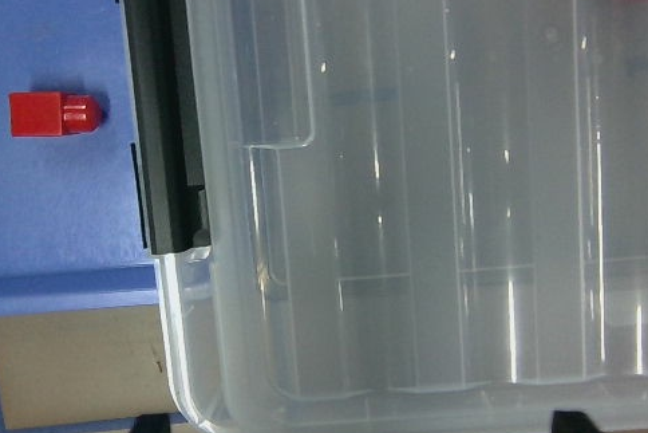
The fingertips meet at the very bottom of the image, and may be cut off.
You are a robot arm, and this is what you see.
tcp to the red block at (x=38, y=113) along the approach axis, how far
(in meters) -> 0.29m
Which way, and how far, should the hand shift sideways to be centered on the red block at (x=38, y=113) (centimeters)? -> 21cm left
